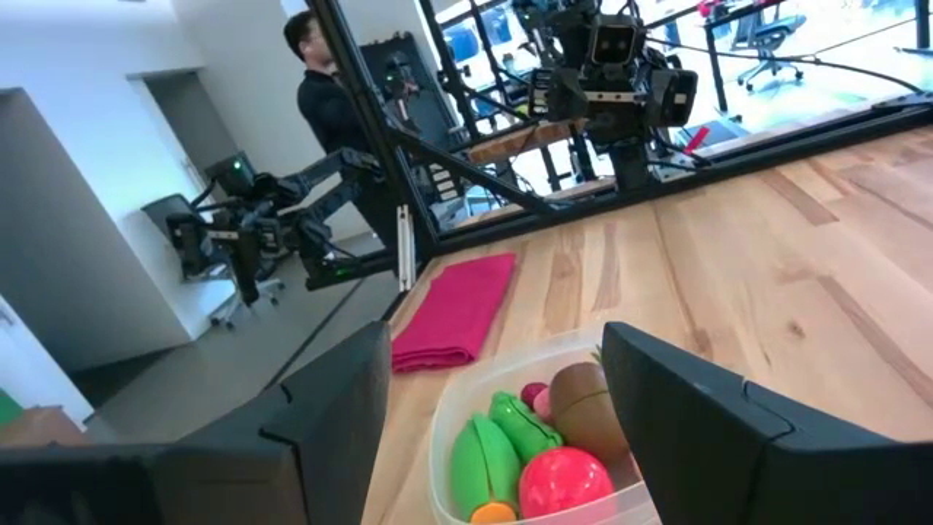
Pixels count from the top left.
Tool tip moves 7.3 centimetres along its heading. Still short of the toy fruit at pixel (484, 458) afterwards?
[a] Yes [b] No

[a]

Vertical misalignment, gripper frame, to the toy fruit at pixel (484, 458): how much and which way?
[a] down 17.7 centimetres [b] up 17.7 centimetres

[a]

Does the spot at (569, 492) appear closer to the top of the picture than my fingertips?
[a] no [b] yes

[a]

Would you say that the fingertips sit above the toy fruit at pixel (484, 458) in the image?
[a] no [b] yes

[b]

